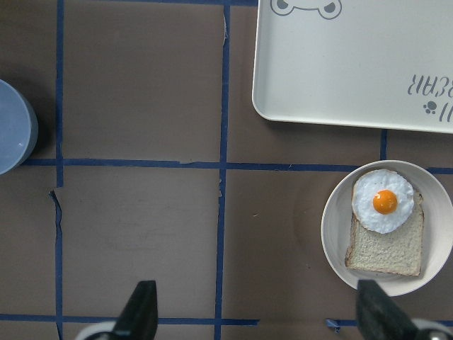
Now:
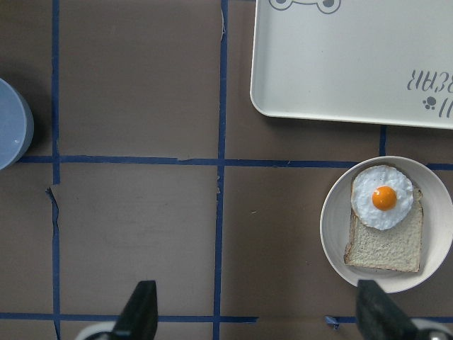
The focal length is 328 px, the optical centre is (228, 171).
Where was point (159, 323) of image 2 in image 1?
[160, 325]
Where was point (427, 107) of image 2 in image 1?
[428, 111]
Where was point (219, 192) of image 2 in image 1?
[220, 195]
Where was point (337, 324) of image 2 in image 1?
[338, 327]
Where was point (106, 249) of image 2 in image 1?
[108, 252]
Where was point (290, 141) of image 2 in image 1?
[291, 145]
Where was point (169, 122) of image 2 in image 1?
[172, 126]
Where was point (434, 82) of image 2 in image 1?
[434, 87]
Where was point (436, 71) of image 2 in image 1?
[436, 76]
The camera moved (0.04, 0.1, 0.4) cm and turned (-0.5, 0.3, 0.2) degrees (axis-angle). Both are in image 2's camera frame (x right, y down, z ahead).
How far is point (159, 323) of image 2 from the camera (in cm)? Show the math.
Same point in image 1: (160, 325)
Lens distortion: small
Corrected for the turn = (160, 325) rotated by (0.5, -0.3, -0.2) degrees = (159, 322)
Disparity in y = 322 - 323 = -1 px, too small to triangulate
Estimated depth ≈ 49.3 cm
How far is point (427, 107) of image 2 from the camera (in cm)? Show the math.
Same point in image 1: (428, 111)
Lens distortion: small
Corrected for the turn = (428, 111) rotated by (0.5, -0.3, -0.2) degrees = (426, 108)
Disparity in x = 426 - 427 = -1 px, too small to triangulate
Estimated depth ≈ 48.5 cm
